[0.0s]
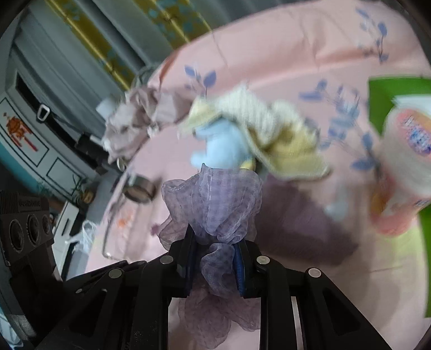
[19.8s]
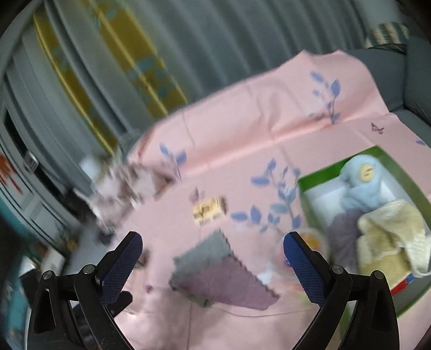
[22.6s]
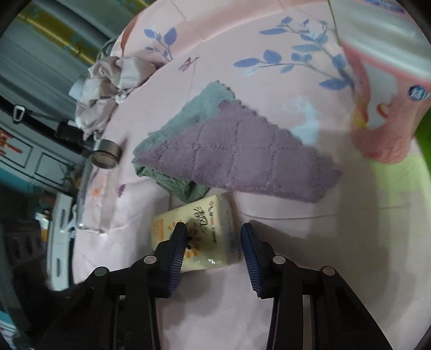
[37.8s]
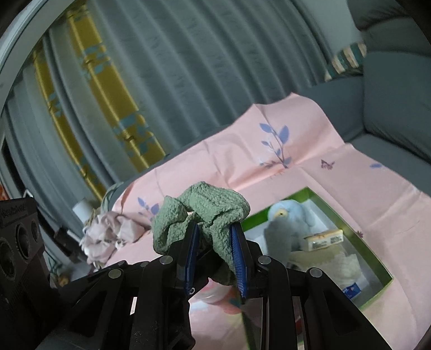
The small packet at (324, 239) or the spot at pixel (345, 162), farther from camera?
It's the spot at pixel (345, 162).
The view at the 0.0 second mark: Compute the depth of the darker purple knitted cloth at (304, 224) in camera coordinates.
Looks like 0.152 m.
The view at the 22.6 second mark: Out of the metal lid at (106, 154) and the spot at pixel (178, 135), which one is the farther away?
The metal lid at (106, 154), by depth.
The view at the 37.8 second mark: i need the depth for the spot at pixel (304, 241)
Looks like 0.239 m.
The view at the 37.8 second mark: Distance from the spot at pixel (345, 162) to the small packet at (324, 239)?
They're about 0.338 m apart.
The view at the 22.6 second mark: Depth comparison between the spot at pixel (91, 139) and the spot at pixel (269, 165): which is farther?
The spot at pixel (91, 139) sits farther back.
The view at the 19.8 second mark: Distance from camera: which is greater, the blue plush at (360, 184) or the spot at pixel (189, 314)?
My answer is the spot at pixel (189, 314).
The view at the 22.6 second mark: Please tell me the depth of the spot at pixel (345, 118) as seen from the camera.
Its depth is about 0.107 m.
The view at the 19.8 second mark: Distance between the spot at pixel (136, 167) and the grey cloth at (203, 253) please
Estimated: 0.428 m.
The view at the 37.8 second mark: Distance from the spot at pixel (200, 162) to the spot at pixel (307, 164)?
~0.384 m
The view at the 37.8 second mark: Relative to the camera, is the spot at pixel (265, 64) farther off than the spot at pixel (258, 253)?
Yes
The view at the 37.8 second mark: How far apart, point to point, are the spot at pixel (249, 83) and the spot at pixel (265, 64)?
About 0.182 m, straight-line.
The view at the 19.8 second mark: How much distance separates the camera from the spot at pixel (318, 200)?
About 0.288 m from the camera.
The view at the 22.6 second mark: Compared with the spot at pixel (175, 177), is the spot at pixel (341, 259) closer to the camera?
Yes
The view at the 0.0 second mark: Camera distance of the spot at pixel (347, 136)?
Approximately 0.182 m.
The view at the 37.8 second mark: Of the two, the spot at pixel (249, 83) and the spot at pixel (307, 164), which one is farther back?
I think the spot at pixel (249, 83).
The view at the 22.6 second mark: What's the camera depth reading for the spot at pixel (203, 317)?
Close to 0.103 m.
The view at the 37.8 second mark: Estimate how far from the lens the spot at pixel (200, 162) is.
It's about 0.640 m away.
